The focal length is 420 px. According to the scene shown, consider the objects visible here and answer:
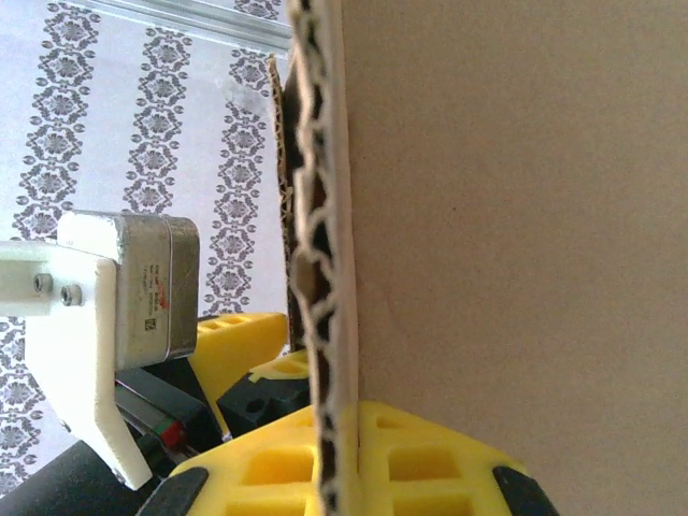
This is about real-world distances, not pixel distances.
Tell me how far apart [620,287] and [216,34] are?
75.8cm

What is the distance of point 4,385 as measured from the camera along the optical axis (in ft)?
1.837

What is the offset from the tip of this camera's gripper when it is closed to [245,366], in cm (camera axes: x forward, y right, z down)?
(11.1, -4.8, 1.5)

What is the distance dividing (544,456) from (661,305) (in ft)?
0.214

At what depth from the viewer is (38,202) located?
0.608m

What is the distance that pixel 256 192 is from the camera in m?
0.716

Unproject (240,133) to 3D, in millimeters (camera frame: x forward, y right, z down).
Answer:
(715, -176, -218)

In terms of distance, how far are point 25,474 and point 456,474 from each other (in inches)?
27.90

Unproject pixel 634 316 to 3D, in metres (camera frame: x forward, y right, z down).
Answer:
(0.141, 0.098, 0.018)

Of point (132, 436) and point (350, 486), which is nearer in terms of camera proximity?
point (350, 486)

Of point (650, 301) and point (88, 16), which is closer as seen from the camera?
point (650, 301)

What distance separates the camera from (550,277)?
0.435ft

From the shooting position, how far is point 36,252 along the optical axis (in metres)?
0.115

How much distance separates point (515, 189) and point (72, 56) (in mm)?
751

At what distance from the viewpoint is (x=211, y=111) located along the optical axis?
27.61 inches

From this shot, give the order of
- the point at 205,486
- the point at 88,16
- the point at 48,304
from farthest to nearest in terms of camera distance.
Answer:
the point at 88,16 → the point at 48,304 → the point at 205,486

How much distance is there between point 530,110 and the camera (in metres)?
0.125

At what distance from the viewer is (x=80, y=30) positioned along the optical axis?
2.111ft

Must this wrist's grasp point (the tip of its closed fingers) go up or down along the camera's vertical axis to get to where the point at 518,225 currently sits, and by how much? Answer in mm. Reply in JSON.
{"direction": "up", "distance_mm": 47}

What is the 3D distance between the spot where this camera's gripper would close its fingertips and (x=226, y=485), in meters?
0.037

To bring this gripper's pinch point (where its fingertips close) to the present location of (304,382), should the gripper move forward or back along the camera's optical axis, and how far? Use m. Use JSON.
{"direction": "forward", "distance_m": 0.051}

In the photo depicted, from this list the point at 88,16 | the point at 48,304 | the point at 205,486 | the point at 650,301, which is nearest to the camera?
the point at 205,486

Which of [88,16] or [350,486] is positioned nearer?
[350,486]

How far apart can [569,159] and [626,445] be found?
102 millimetres

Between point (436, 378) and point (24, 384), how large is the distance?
2.139 feet

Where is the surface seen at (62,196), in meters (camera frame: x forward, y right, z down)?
(0.619, -0.416, -0.098)

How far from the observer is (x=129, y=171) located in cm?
65.2
